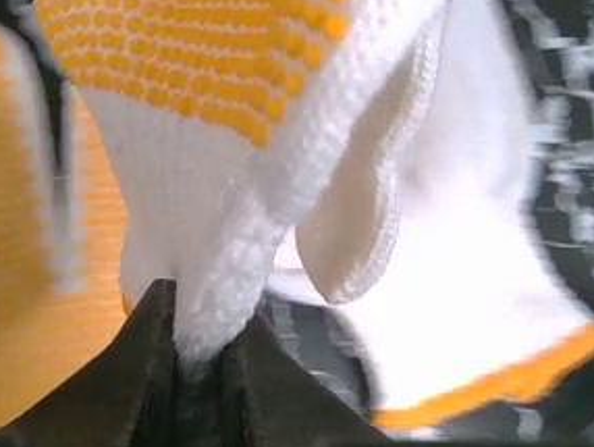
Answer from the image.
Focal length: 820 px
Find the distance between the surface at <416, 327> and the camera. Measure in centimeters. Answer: ~24.2cm
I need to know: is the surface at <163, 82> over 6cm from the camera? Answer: yes
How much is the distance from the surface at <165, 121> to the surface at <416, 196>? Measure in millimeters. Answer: ~140mm
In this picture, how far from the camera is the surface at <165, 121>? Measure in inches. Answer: ~4.8in
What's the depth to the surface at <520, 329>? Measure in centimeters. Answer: ~24.7cm
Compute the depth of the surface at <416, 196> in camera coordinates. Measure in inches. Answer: ~9.9in
